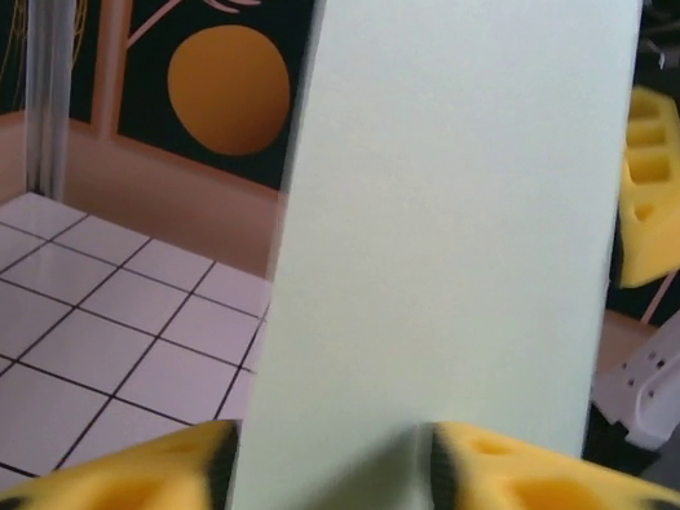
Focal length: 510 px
(1) In terms of distance to the camera, which is greater: pixel 619,355 or pixel 70,377? Use a full sentence.
Solution: Of pixel 619,355 and pixel 70,377, the one sitting further away is pixel 619,355.
(2) In three-dimensional space, how far apart are pixel 198,288 and pixel 616,338? Use a full sentence.
Solution: Measured in 3D, the distance from pixel 198,288 to pixel 616,338 is 630 mm.
(3) How far away from the viewer does pixel 76,438 sit? Use a full sentence.
Solution: Pixel 76,438 sits 439 mm from the camera.
(4) Is pixel 616,338 or is pixel 198,288 the farther one from the camera? Use a full sentence.
Solution: Of pixel 616,338 and pixel 198,288, the one farther from the camera is pixel 616,338.
(5) Find the depth of pixel 640,459. Use a full sentence.
Solution: The estimated depth of pixel 640,459 from the camera is 442 mm.
(6) What is the depth value of pixel 247,81? Use a full sentence.
Solution: The distance between the lens and pixel 247,81 is 708 mm.
(7) Straight-line distance, pixel 70,377 to pixel 76,438? Use a full sentence.
Solution: Between pixel 70,377 and pixel 76,438, the distance is 74 mm.
